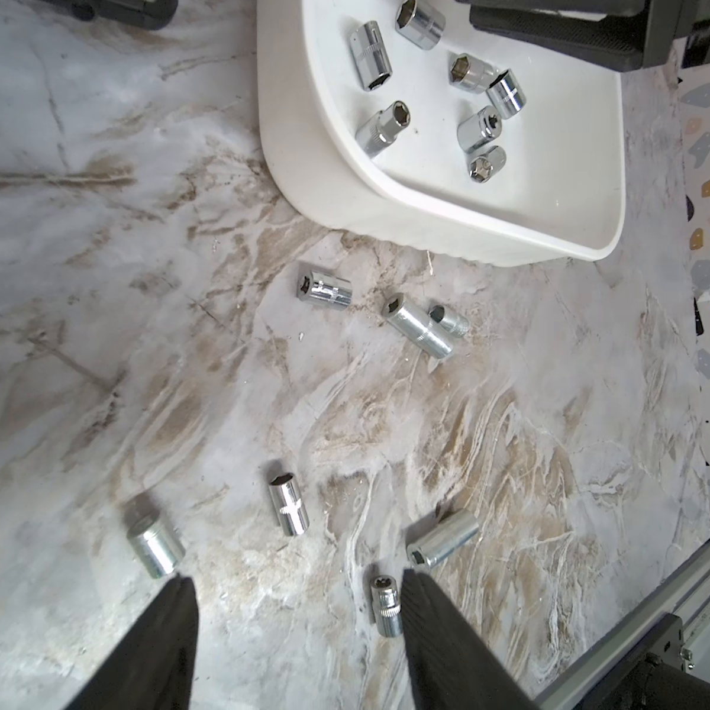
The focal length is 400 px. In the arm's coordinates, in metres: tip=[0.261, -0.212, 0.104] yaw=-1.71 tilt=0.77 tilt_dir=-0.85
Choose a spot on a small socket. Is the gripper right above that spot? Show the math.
Small socket: pixel (368, 50)
Where the gripper would land: (189, 511)
Gap right in the image ~ 0.087 m
Gap up in the image ~ 0.222 m
Image right, in the arm's axes = (cos(yaw), sin(yaw)) = (cos(-1.71), sin(-1.71)) = (-0.139, -0.990)
Image up, in the arm's axes = (-sin(yaw), cos(yaw)) = (0.990, -0.139)
Move = gap right * image right + gap up * image up = 0.087 * (-0.139, -0.990) + 0.222 * (0.990, -0.139) = (0.208, -0.117) m
Goal = tip + move = (0.261, -0.212) + (0.208, -0.117) = (0.469, -0.329) m
Length of the move = sqrt(0.208**2 + (-0.117)**2) = 0.239 m
Lined up (within 0.02 m)? 0.239 >= 0.02, so no
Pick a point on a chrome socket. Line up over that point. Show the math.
Chrome socket: pixel (404, 316)
Where the gripper would land: (189, 511)
Gap right in the image ~ 0.113 m
Gap up in the image ~ 0.088 m
Image right, in the arm's axes = (cos(yaw), sin(yaw)) = (cos(-1.71), sin(-1.71)) = (-0.139, -0.990)
Image up, in the arm's axes = (-sin(yaw), cos(yaw)) = (0.990, -0.139)
Move = gap right * image right + gap up * image up = 0.113 * (-0.139, -0.990) + 0.088 * (0.990, -0.139) = (0.071, -0.124) m
Goal = tip + move = (0.261, -0.212) + (0.071, -0.124) = (0.332, -0.336) m
Length of the move = sqrt(0.071**2 + (-0.124)**2) = 0.143 m
Already lined up (within 0.02 m)? 0.143 >= 0.02, so no
